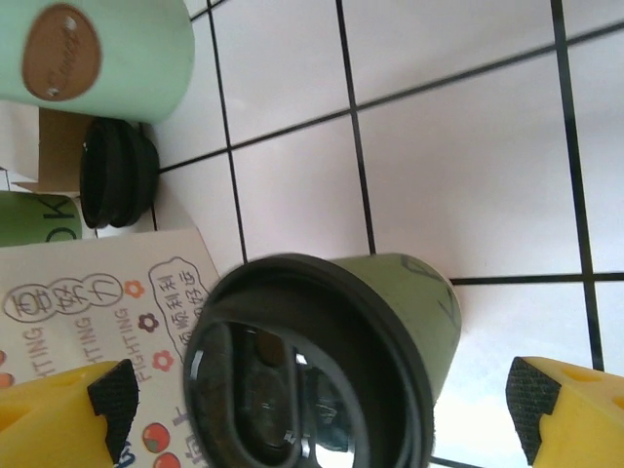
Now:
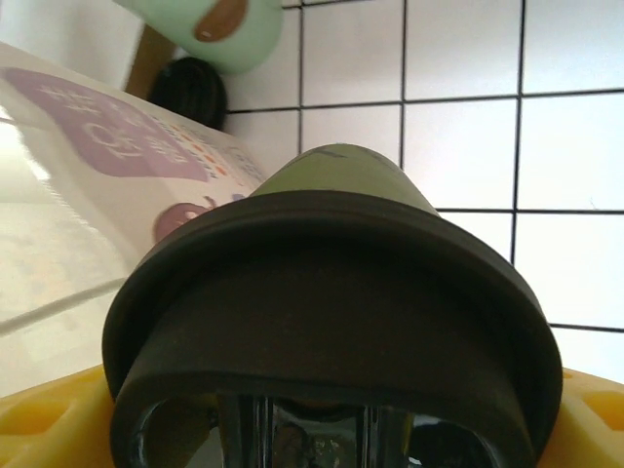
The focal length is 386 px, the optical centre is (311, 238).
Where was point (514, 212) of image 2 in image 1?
[587, 279]
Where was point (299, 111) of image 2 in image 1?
[229, 153]
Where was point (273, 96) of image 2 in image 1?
[199, 139]
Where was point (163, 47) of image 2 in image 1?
hidden
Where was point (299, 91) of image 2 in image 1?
[225, 125]
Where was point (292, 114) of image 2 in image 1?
[223, 159]
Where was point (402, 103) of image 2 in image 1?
[353, 111]
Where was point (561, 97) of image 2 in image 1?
out of view
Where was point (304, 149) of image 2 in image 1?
[241, 206]
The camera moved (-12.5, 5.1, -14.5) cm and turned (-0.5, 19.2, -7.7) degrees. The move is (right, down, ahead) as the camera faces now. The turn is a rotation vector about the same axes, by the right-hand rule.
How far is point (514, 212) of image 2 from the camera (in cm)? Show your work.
In image 1: (587, 279)
Lens distortion: small
Corrected for the turn = (587, 279) rotated by (0.5, -19.2, 7.7) degrees = (418, 293)
Parallax in x = 418 - 514 = -96 px
Pixels from centre = 418 - 311 = 107 px
Depth = (focal length * move right - pixels from centre * move ahead) / parallax = (386 * (-12.5) - 107 * (-14.5)) / (-96) = (-4825 - (-1551.5)) / (-96) = -3273.5 / (-96) = 34.1 cm
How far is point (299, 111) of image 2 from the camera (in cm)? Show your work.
In image 1: (229, 153)
Lens distortion: small
Corrected for the turn = (229, 153) rotated by (0.5, -19.2, 7.7) degrees = (93, 116)
Parallax in x = 93 - 299 = -206 px
Pixels from centre = 93 - 311 = -218 px
Depth = (focal length * move right - pixels from centre * move ahead) / parallax = (386 * (-12.5) - (-218) * (-14.5)) / (-206) = (-4825 - 3161) / (-206) = -7986 / (-206) = 38.8 cm
